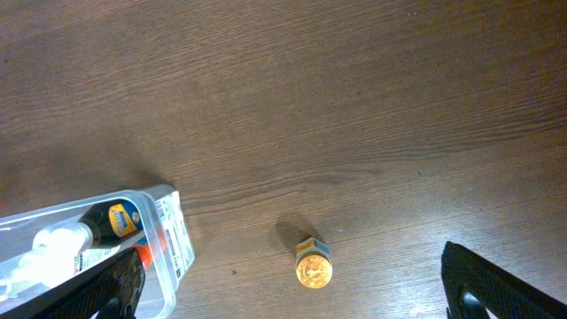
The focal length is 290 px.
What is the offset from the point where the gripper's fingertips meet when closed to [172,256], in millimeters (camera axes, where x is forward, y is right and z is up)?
(212, -116, -70)

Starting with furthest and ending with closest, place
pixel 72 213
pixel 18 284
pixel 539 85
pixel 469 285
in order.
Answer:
1. pixel 72 213
2. pixel 539 85
3. pixel 18 284
4. pixel 469 285

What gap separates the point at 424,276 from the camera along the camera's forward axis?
36.0cm

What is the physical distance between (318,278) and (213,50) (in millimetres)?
293

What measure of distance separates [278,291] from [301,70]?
0.281 meters

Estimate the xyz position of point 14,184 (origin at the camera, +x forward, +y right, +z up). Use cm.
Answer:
(38.0, -35.5, -3.5)

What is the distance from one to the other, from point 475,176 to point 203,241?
13.67 inches

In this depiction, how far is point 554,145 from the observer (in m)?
0.336

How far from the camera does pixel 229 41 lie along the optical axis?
346 millimetres

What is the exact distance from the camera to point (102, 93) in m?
0.361

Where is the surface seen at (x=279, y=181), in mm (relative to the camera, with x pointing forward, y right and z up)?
(359, -2, -28)

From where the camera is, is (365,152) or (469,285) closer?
(469,285)

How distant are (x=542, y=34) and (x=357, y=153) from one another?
9.74 inches

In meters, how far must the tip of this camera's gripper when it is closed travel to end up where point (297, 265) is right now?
0.242

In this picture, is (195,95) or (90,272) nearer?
(90,272)

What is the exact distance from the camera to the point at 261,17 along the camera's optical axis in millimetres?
342

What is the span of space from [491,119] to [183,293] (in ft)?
1.456

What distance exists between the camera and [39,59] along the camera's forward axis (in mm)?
362

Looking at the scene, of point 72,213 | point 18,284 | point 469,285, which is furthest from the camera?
point 72,213

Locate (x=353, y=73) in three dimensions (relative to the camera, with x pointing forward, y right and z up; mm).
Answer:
(341, 87, 102)

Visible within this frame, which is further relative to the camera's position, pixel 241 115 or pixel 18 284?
pixel 241 115

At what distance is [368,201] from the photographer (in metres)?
0.355

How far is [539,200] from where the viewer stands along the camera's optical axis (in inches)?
13.49

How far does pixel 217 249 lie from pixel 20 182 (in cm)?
27.8

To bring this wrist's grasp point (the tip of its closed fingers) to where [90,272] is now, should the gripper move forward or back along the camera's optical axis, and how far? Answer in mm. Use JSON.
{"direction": "back", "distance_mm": 19}

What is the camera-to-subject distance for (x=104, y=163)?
0.369 metres

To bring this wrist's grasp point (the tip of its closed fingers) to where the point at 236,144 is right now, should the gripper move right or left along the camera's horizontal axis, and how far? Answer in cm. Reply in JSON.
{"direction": "left", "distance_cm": 5.4}
